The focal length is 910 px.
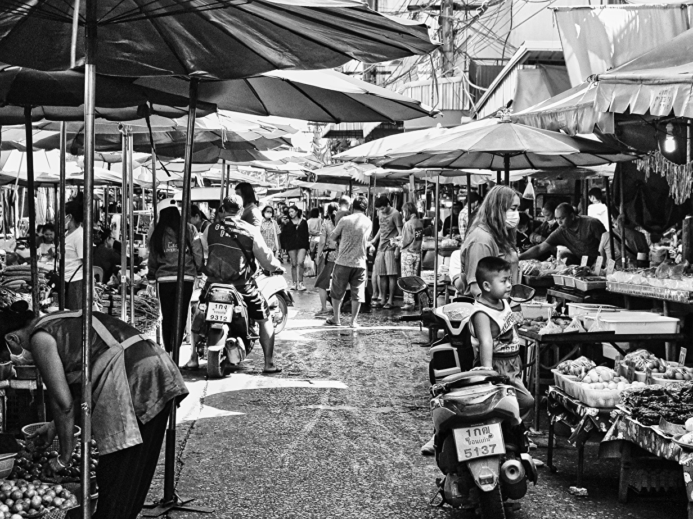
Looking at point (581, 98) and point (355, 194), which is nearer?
point (581, 98)

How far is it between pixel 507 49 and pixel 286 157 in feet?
49.6

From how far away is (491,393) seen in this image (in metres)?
5.78

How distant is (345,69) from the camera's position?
50.8 metres

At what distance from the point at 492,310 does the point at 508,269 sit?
300 millimetres

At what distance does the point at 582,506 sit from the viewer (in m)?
6.52

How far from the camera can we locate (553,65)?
1839cm

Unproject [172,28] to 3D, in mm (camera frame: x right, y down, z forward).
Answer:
(-985, -1314, 5170)

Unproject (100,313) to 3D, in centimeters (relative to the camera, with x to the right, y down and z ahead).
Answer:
(-131, 29, 487)

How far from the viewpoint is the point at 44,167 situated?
16.4m

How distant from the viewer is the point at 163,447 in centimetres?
836

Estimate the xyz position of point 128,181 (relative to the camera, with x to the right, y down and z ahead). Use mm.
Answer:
(-2345, -839, 9829)

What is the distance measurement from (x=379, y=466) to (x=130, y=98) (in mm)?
3546

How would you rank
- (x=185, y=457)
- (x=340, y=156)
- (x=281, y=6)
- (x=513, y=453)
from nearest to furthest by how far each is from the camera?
(x=281, y=6), (x=513, y=453), (x=185, y=457), (x=340, y=156)

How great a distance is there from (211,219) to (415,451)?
19.7ft

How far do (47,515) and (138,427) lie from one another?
678mm

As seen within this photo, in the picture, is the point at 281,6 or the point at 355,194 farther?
the point at 355,194

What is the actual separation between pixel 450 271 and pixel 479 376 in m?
7.94

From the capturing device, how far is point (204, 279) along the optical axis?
12754mm

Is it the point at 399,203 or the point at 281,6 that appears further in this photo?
the point at 399,203

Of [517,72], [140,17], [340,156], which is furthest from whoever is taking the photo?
[517,72]

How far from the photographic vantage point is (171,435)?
6.38 m

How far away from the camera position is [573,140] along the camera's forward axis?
10.1 meters
